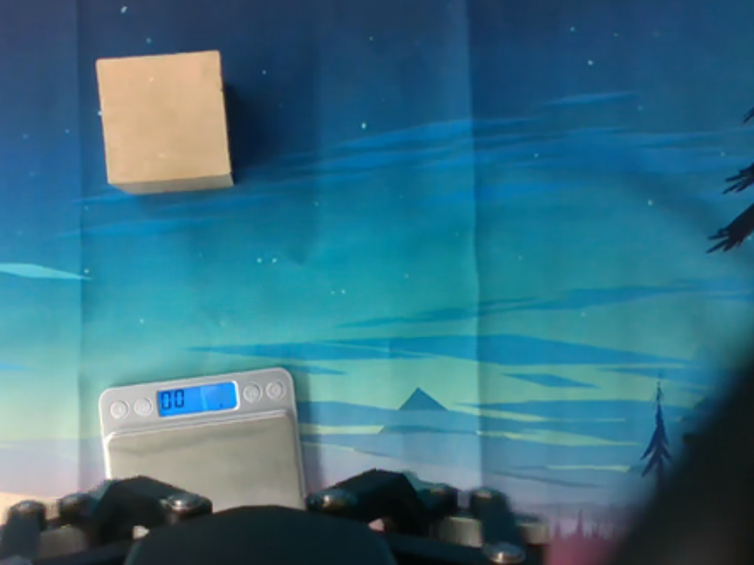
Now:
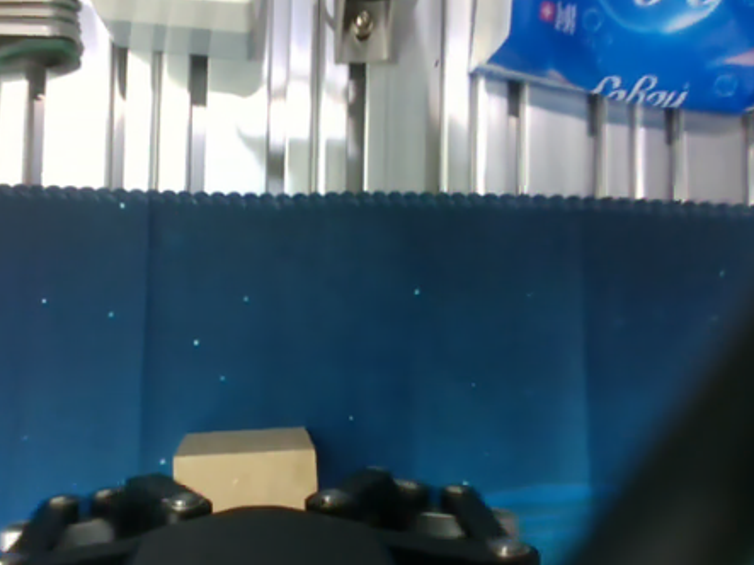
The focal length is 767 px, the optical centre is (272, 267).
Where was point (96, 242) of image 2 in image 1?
out of view
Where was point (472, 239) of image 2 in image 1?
out of view
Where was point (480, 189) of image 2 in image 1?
out of view
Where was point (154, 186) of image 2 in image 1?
out of view
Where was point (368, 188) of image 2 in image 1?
out of view
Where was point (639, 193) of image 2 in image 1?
out of view
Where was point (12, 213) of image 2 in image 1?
out of view
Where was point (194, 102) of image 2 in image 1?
out of view
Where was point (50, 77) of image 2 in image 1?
out of view
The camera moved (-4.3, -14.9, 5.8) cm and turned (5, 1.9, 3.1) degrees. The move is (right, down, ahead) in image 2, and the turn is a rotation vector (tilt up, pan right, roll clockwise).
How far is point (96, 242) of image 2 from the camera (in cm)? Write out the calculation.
Match in image 1: out of view, so can't triangulate
Depth ~ 37.7 cm
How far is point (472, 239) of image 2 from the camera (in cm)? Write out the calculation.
Match in image 1: out of view, so can't triangulate
Depth ~ 38.3 cm
